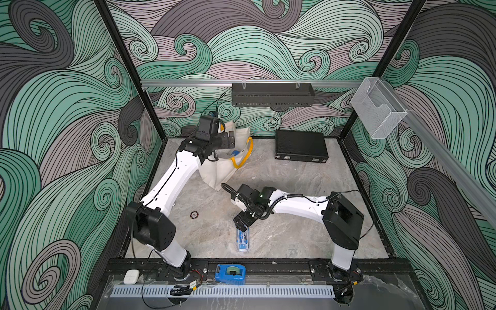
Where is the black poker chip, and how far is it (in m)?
(194, 215), 0.900 m
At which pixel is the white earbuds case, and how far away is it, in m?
(131, 276), 0.721 m
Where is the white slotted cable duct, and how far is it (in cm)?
(116, 292), 70.9 cm
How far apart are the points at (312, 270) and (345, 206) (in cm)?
41.6
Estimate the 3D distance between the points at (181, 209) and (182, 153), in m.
0.49
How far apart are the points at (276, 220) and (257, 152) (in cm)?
42.6
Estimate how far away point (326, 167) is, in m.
1.09
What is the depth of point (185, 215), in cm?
90.5
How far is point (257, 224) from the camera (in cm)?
87.5
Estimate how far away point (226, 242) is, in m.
0.82
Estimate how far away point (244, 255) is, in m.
0.79
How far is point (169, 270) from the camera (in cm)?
68.7
